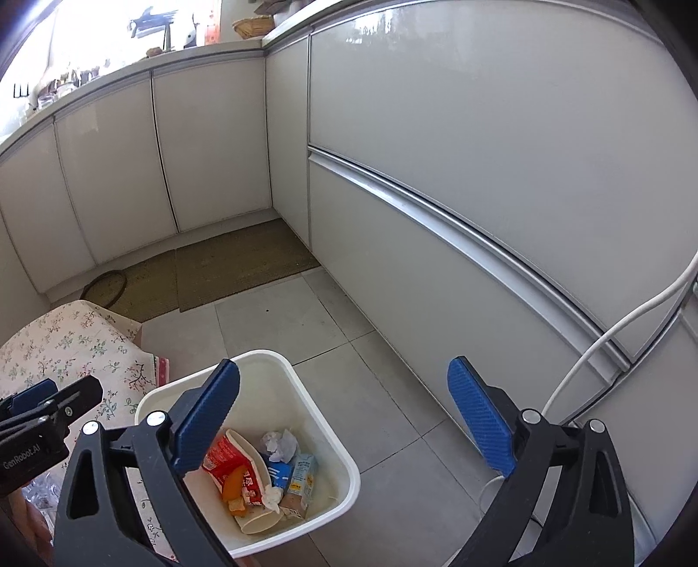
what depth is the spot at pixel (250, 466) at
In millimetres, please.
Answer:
Around 354 mm
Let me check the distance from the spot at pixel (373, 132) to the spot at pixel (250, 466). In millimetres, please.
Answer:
Around 579 mm
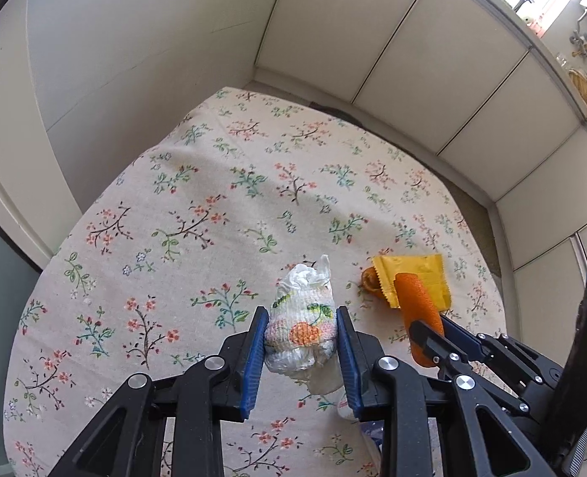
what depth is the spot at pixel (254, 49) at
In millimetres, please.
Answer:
Around 721 mm
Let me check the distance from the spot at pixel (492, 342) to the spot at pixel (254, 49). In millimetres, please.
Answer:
Around 982 mm
